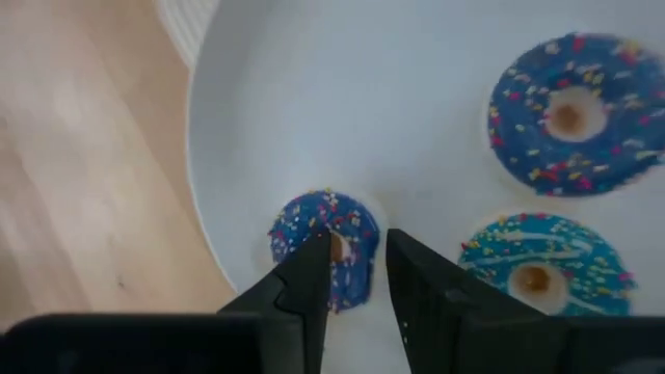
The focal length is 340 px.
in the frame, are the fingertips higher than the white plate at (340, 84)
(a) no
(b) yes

a

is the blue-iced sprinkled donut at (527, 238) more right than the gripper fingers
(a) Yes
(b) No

a

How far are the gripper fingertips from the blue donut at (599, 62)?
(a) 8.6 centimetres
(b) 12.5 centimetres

a

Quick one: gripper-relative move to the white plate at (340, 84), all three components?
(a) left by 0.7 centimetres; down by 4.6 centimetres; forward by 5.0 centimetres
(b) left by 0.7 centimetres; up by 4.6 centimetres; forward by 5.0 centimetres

b

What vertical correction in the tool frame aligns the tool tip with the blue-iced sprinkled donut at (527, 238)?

Up by 0.6 centimetres.

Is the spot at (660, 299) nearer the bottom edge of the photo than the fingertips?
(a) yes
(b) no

a

